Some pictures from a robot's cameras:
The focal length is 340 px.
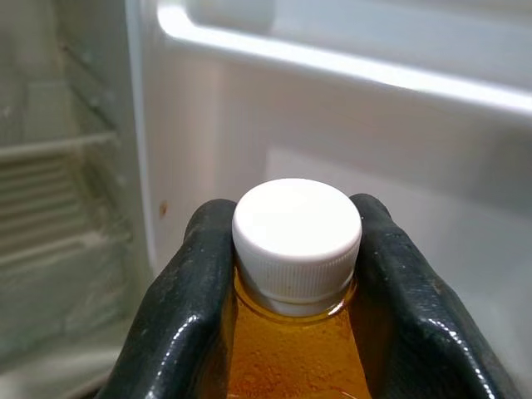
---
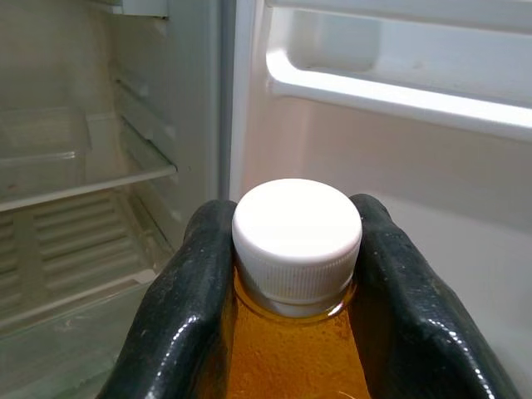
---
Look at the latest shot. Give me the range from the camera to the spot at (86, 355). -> 0.512 m
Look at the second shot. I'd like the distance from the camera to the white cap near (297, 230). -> 0.069 m
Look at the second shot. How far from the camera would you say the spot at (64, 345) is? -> 0.476 m
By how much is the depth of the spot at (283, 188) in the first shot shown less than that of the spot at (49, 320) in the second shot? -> 0.355 m
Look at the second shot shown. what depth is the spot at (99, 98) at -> 0.570 m
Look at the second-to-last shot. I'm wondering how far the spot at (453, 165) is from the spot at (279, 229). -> 0.219 m
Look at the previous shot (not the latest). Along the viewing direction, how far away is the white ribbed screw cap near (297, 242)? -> 0.066 m
